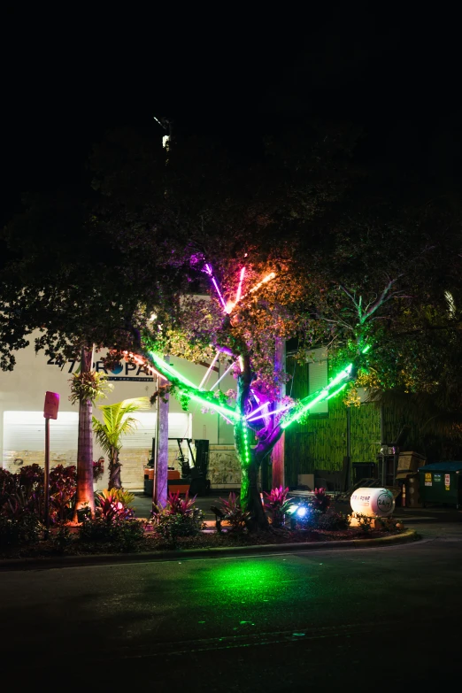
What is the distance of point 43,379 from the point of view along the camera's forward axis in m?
29.2

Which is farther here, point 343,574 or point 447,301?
point 447,301

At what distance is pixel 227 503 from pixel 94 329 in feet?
16.5

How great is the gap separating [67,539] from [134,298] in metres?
4.57

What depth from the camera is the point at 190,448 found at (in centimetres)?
2950

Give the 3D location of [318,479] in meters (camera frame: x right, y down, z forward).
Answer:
(3.56, 5.41, 29.89)

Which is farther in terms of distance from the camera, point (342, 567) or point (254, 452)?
point (254, 452)

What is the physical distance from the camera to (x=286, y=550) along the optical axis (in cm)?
1395

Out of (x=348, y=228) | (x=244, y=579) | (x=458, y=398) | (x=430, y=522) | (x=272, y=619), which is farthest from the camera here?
(x=458, y=398)

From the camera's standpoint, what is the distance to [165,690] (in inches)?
220

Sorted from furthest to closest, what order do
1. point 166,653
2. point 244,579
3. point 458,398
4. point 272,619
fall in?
point 458,398, point 244,579, point 272,619, point 166,653

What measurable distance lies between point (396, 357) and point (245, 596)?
7.92 metres

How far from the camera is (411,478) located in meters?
24.7

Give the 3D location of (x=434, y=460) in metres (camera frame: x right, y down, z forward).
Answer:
(7.70, 4.33, 27.78)

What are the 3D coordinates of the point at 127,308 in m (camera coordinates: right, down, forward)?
(-1.94, -0.71, 13.66)

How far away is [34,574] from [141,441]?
20.3 meters

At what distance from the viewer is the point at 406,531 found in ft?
53.0

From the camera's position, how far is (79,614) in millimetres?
8273

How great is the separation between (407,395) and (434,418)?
147 cm

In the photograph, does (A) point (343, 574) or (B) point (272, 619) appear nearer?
(B) point (272, 619)

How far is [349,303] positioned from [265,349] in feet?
6.87

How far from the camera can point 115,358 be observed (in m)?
15.2

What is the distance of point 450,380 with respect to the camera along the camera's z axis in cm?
2044
